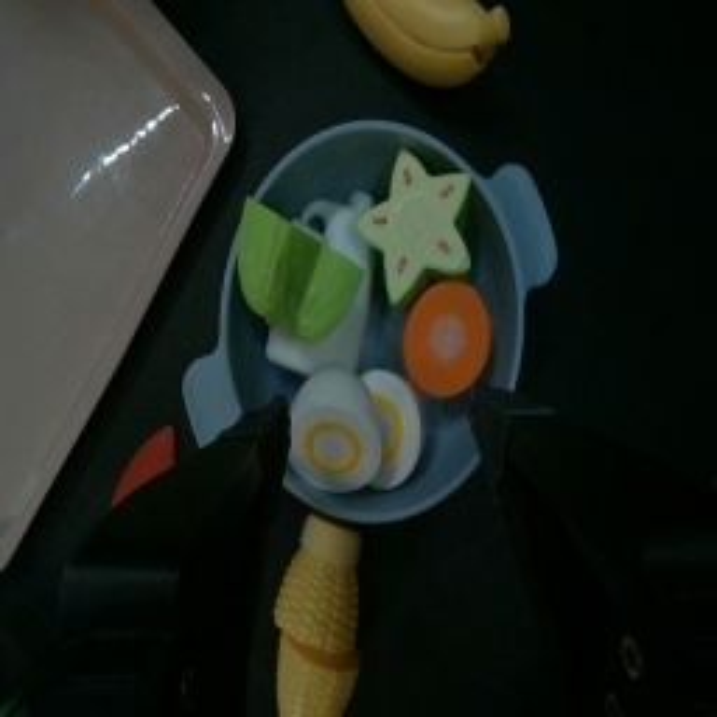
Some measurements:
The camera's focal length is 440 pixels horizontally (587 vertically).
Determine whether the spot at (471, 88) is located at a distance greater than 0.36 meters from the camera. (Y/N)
N

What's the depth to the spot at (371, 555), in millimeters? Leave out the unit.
268

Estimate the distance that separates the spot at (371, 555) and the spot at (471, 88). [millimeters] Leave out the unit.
221

